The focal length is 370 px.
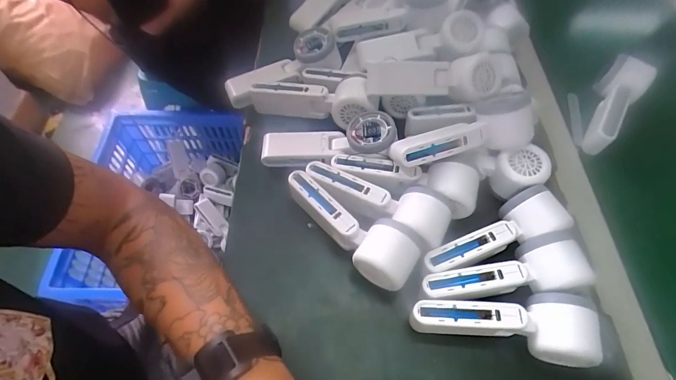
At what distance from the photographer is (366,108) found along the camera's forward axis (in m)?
0.43

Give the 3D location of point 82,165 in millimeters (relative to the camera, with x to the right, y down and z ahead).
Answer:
(-215, -21, 307)

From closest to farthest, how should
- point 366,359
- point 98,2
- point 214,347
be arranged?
point 214,347 → point 366,359 → point 98,2

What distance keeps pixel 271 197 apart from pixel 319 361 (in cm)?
19.2

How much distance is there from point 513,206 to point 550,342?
0.14 meters

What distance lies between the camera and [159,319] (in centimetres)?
29.3

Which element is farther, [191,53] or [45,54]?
[45,54]

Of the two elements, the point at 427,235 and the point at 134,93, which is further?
the point at 134,93

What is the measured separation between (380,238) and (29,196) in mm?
286

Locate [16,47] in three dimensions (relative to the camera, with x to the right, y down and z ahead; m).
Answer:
(-1.037, -0.460, 1.180)

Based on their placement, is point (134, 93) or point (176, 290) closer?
point (176, 290)

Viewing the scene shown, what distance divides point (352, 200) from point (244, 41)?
343 millimetres

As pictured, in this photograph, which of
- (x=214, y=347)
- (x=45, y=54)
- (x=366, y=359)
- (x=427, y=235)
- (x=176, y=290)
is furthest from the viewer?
(x=45, y=54)

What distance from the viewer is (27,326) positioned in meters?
0.26

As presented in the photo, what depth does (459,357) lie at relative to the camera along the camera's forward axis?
1.165ft

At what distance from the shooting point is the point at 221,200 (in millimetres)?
924

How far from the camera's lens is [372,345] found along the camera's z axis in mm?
365

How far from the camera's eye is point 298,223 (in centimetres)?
42.7

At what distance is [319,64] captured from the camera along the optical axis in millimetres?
483

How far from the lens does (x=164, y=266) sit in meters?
0.31

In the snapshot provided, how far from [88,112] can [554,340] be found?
1438 millimetres

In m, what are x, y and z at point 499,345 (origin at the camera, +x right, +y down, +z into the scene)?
(0.160, 0.154, 0.362)

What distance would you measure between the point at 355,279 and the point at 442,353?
111mm
